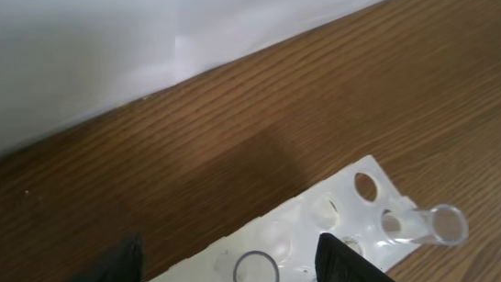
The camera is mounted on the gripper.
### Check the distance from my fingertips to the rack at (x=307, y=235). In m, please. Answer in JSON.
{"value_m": 0.071}

